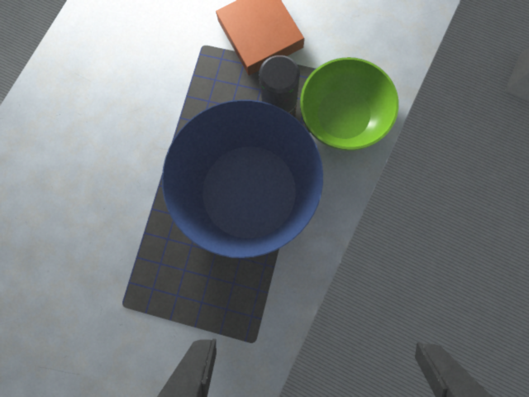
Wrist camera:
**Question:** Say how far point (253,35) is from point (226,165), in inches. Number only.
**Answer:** 8.6

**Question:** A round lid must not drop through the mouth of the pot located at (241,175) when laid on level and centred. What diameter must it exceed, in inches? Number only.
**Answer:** 8.1

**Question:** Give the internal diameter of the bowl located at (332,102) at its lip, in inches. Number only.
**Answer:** 5.5

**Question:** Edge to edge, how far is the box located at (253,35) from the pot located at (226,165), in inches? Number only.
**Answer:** 4.4

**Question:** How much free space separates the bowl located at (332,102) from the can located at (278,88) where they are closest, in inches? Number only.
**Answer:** 0.2

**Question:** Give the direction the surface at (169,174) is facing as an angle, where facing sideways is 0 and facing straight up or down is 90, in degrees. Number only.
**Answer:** 13

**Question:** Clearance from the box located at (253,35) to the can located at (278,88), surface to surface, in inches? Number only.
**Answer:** 2.3

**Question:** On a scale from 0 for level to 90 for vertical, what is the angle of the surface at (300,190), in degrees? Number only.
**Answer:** 74

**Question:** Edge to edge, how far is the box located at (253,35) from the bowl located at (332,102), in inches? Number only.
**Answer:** 2.5

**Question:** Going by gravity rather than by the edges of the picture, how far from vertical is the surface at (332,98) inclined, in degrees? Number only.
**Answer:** 90

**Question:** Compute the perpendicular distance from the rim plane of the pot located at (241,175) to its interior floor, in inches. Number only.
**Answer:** 4.2

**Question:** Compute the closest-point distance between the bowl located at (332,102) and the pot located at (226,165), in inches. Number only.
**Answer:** 1.5

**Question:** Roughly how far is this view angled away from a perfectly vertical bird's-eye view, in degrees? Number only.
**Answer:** 10

